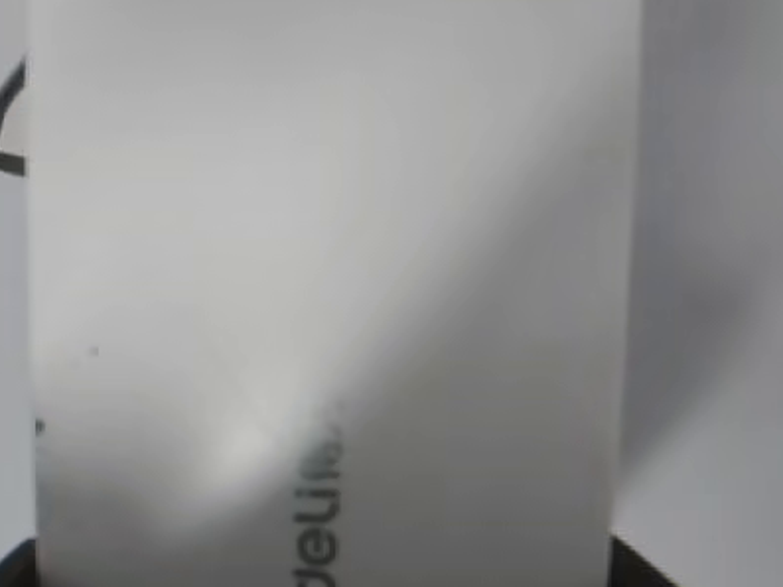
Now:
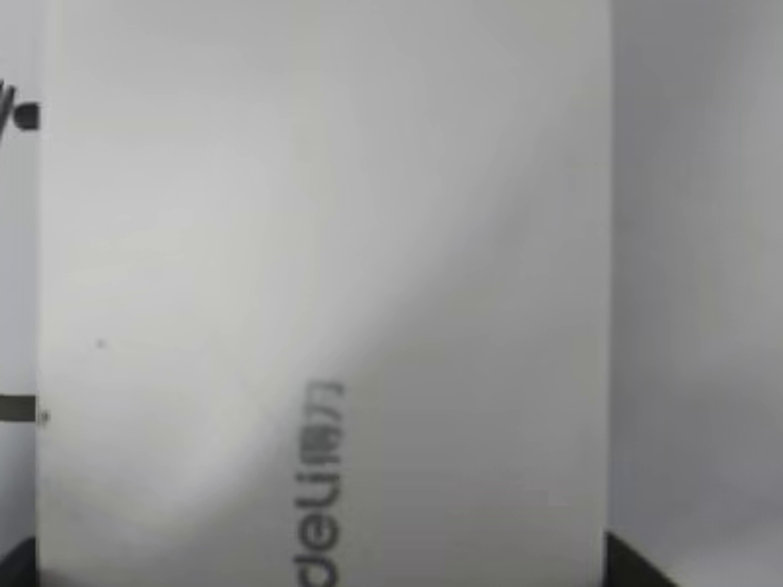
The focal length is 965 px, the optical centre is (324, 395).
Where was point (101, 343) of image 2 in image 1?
moved
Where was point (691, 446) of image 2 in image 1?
[709, 37]
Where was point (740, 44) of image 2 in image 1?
out of view
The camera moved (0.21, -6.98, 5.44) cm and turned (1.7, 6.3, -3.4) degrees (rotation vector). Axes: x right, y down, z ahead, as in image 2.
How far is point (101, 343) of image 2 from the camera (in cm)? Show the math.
Match in image 1: it moved, so can't triangulate
Depth by eye ≈ 9.7 cm
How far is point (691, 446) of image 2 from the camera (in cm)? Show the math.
Match in image 1: (709, 37)
Lens distortion: small
Without the rotation = (709, 37) rotated by (-1.7, -6.3, 3.4) degrees = (606, 101)
Disparity in y = 101 − 446 = -345 px
Pixels from centre = 101 − 395 = -294 px
Depth = (focal length × move down − pixels from centre × move ahead) / disparity = (965 × (-6.98) − (-294) × 5.44) / (-345) = (-6735.7 − (-1599.36)) / (-345) = -5136.34 / (-345) = 14.9 cm
